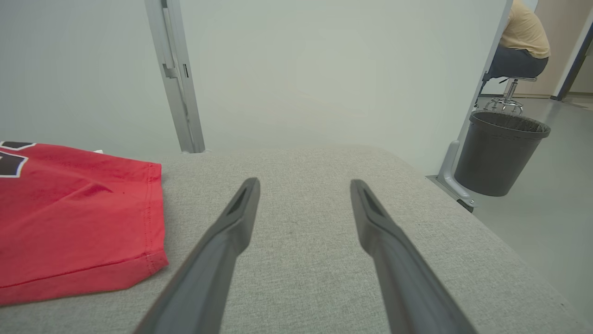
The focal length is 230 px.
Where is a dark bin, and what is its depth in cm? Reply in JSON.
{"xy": [500, 152], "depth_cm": 90.0}
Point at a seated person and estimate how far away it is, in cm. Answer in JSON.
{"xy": [524, 41], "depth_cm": 164.7}
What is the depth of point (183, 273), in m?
0.063
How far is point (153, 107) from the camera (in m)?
0.660
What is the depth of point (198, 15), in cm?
57.4
